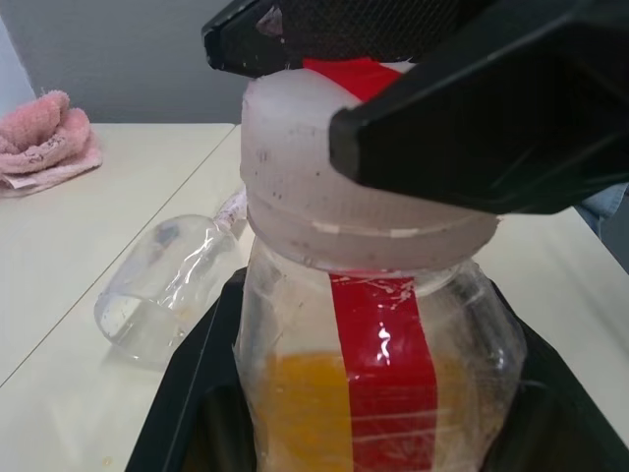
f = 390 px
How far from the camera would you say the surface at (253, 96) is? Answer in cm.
About 6.1 cm.
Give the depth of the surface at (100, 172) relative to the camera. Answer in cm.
50.8 cm, roughly.
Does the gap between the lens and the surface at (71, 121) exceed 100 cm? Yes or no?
no
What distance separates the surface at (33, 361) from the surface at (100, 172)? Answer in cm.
Around 32.2 cm, point to point.
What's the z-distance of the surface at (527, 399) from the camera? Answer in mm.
It's 60 mm away.
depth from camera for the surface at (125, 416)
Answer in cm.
I'd say 21.5 cm.
